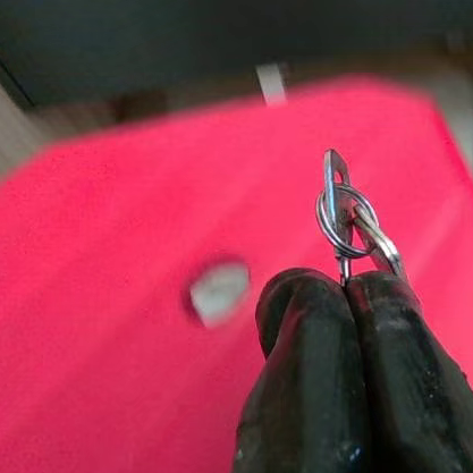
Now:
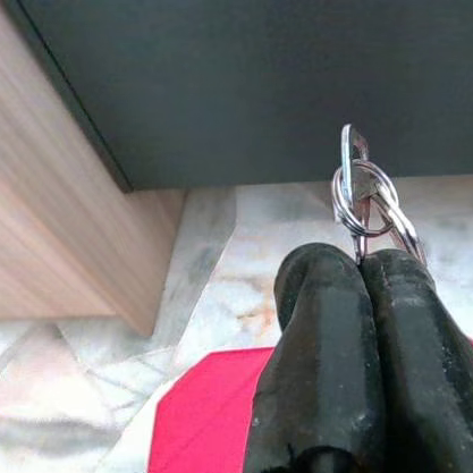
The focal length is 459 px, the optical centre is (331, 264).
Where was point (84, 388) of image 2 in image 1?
hidden
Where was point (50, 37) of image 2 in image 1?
out of view
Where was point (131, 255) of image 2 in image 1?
hidden
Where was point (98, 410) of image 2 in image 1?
hidden
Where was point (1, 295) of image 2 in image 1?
out of view
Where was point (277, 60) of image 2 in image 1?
out of view
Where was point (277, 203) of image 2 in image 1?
hidden
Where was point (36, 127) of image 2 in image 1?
out of view
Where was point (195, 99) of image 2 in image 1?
out of view
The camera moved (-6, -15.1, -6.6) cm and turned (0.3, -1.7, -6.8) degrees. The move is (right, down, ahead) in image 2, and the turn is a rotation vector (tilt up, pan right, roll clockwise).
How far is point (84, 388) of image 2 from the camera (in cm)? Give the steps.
In image 1: hidden, so can't triangulate
Depth ≈ 78.3 cm
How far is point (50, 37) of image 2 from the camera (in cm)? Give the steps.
In image 1: out of view, so can't triangulate
Depth ≈ 52.9 cm
